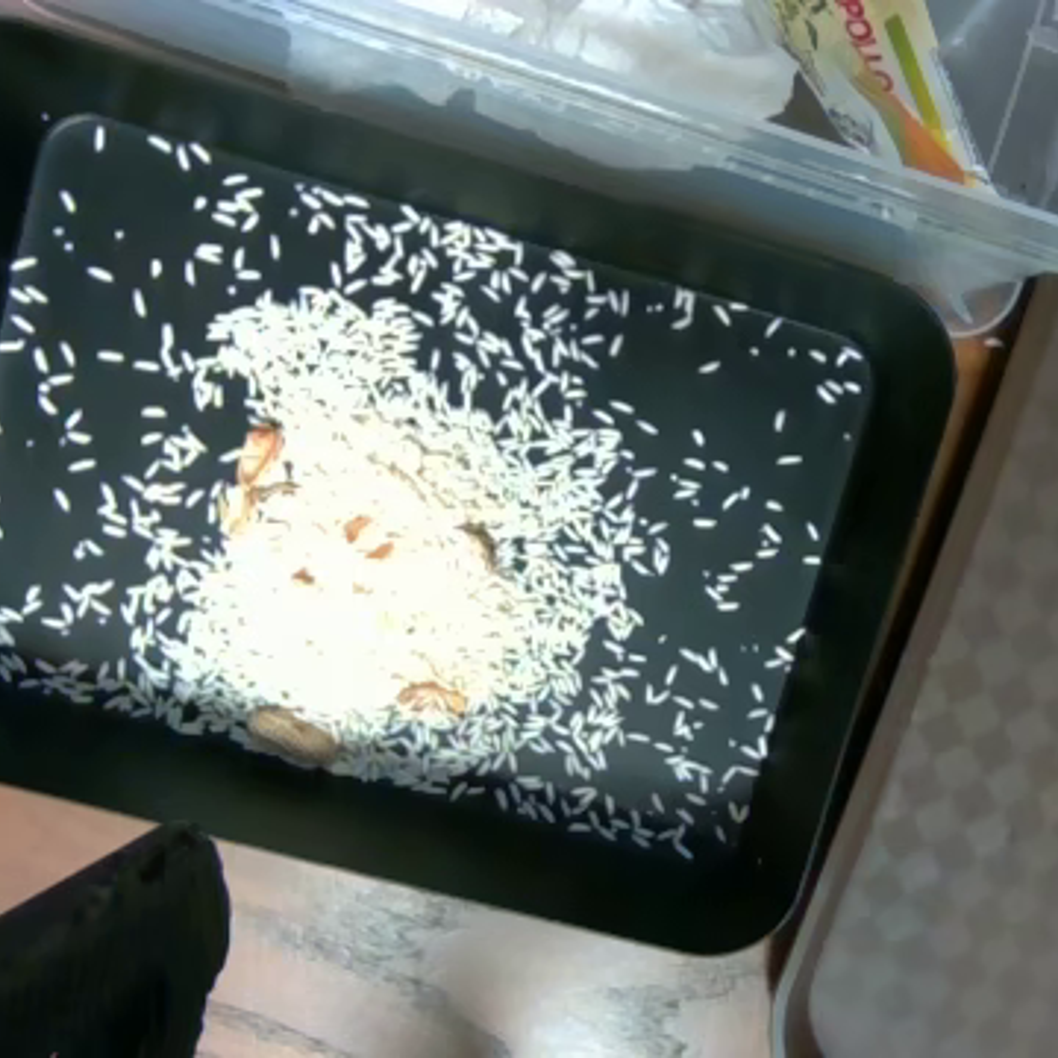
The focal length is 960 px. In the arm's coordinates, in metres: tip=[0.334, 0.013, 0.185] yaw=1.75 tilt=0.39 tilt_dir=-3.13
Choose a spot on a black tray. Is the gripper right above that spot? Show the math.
Black tray: pixel (4, 77)
Going straight down, the gripper lands at: (594, 596)
Offset right in the image ~ -0.154 m
Offset up in the image ~ 0.138 m
Image right, in the arm's axes = (cos(yaw), sin(yaw)) = (cos(1.75), sin(1.75)) = (-0.178, 0.984)
Image up, in the arm's axes = (-sin(yaw), cos(yaw)) = (-0.984, -0.178)
Move = offset right * image right + offset up * image up = -0.154 * (-0.178, 0.984) + 0.138 * (-0.984, -0.178) = (-0.108, -0.176) m
Goal = tip + move = (0.334, 0.013) + (-0.108, -0.176) = (0.226, -0.163) m
Distance to move = sqrt((-0.108)**2 + (-0.176)**2) = 0.206 m
Lined up (within 0.02 m)? 0.206 >= 0.02, so no
